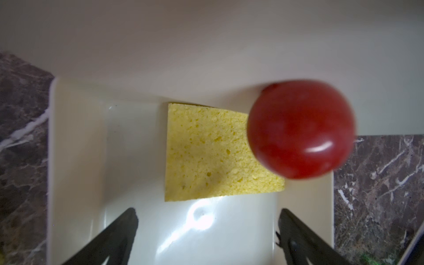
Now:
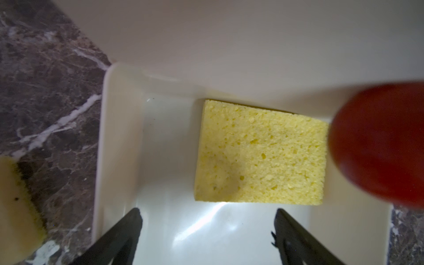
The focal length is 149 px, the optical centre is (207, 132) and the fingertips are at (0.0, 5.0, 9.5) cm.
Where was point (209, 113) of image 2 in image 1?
[173, 115]
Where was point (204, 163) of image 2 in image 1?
[171, 164]
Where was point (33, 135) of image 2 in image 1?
out of view
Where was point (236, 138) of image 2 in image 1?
[201, 137]
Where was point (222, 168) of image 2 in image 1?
[189, 167]
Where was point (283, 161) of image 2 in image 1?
[246, 155]
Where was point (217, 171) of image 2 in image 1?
[184, 171]
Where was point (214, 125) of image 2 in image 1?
[178, 127]
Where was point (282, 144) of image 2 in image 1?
[244, 139]
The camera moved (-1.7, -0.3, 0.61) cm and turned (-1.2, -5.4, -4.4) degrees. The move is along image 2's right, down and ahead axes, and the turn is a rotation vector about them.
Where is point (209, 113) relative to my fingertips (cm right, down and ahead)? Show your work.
Match in image 1: (173, 115)
Lens distortion: small
With the camera's turn undone = (173, 115) rotated by (1.2, 5.4, 4.4) degrees = (189, 110)
Parallax in x = 189 - 209 = -20 px
Pixels from centre = 189 - 207 = -18 px
Depth = (focal length × move right - pixels from centre × move ahead) / parallax = (149 × (-1.7) - (-18) × 0.61) / (-20) = (-253.3 - (-10.98)) / (-20) = -242.32 / (-20) = 12.1 cm
Right of the camera = (x - centre x) × depth / focal length = (209 - 207) × 12.1 / 149 = 0.2 cm
Down from the camera = (y - centre y) × depth / focal length = (113 - 132) × 12.1 / 149 = -1.5 cm
Offset = (right, down, depth) - fingertips = (0.2, -1.5, 12.1) - (0.0, 5.0, 9.5) = (0.2, -6.5, 2.6) cm
Is that point where the fingertips would close? no
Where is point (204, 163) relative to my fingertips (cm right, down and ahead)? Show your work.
Match in image 1: (171, 164)
Lens distortion: small
With the camera's turn undone = (171, 164) rotated by (1.2, 5.4, 4.4) degrees = (184, 158)
Parallax in x = 184 - 204 = -20 px
Pixels from centre = 184 - 207 = -23 px
Depth = (focal length × move right - pixels from centre × move ahead) / parallax = (149 × (-1.7) - (-23) × 0.61) / (-20) = (-253.3 - (-14.03)) / (-20) = -239.27 / (-20) = 12.0 cm
Right of the camera ≈ -0.2 cm
Down from the camera ≈ 2.3 cm
Offset = (right, down, depth) - fingertips = (-0.2, 2.3, 12.0) - (0.0, 5.0, 9.5) = (-0.2, -2.7, 2.5) cm
Is that point where the fingertips would close? no
